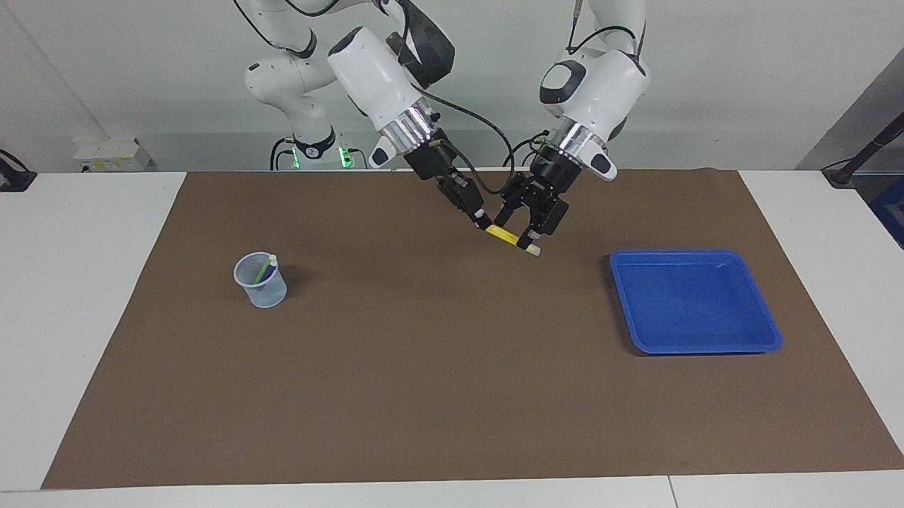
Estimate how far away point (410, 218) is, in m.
1.14
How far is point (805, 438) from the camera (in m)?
0.84
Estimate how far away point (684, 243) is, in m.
1.10
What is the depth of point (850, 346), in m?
0.95
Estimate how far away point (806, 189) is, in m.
1.24
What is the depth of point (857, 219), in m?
1.18
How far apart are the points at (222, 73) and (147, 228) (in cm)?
83.7
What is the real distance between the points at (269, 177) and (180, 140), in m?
0.99
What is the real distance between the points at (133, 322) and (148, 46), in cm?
114.4
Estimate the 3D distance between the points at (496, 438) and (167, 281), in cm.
82.2
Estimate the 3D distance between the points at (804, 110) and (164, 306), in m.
2.50
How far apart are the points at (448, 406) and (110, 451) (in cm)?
63.0
